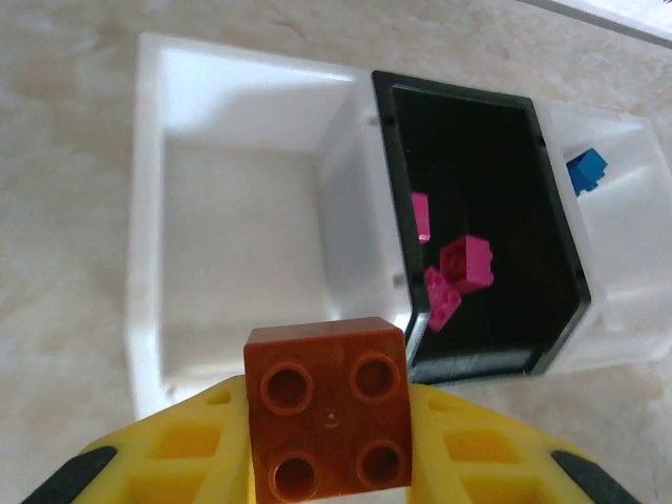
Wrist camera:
Q1. Which is at less depth: the point at (x=495, y=239) or the point at (x=470, y=432)?
A1. point at (x=470, y=432)

Q2. Distance from camera to the point at (x=56, y=291) minus distance to the point at (x=116, y=438): what is it in millimetres? Leave out the unit.
A2. 149

Q3. What's the distance to the point at (x=331, y=322) from the camera position in millimetres? Leave out the unit.
A3. 87

Q4. How far into the scene is the point at (x=418, y=411), counting from the camera in millimetres? Leave out the unit.
A4. 77

Q5. Can you tell how far the point at (x=233, y=176) is from the camera in millimetres? Leave out the unit.
A5. 268

